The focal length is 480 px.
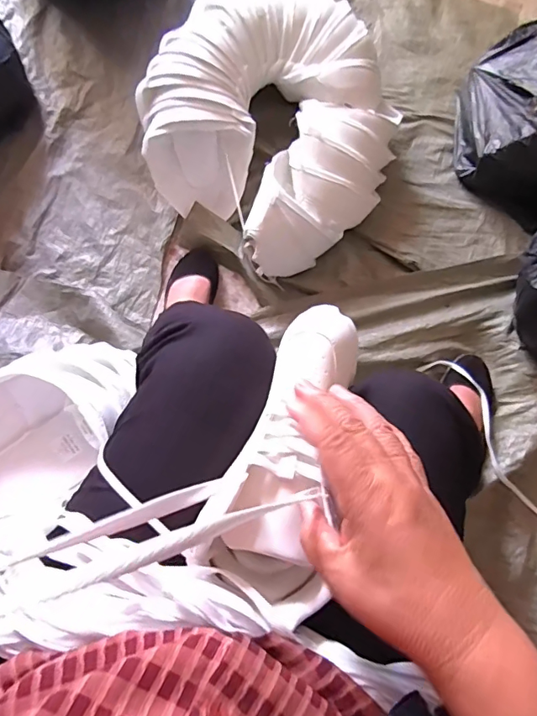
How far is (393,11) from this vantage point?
106.8 centimetres

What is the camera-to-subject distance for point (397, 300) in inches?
34.96

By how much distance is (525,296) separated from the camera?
0.730 meters

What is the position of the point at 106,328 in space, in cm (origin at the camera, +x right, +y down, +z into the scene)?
(-28.5, -5.2, 83.8)

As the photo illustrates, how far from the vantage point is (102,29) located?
1.050 meters

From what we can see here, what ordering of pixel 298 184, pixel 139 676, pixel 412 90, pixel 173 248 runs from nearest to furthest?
pixel 139 676 → pixel 298 184 → pixel 173 248 → pixel 412 90

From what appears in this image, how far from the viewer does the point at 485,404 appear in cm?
80.7

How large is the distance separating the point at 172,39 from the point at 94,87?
254 millimetres

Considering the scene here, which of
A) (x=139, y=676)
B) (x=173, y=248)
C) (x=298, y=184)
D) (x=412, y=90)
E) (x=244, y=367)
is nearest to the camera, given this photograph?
(x=139, y=676)

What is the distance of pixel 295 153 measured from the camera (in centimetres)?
84.5

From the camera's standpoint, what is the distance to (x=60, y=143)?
38.60 inches

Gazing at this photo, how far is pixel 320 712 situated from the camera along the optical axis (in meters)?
0.280

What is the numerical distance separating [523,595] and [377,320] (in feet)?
1.664

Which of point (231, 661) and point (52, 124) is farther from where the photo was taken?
point (52, 124)

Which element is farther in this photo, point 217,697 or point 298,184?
point 298,184

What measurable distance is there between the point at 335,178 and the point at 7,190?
0.654 metres

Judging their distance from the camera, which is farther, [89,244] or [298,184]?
[89,244]

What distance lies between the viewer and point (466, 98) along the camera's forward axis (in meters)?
0.958

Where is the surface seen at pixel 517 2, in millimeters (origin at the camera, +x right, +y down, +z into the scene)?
(580, -830, 1087)

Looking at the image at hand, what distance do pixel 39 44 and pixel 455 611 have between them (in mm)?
1283

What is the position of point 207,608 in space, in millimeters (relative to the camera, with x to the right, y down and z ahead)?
(-40, 162, 311)

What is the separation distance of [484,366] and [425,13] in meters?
0.844

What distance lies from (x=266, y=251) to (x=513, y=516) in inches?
24.29
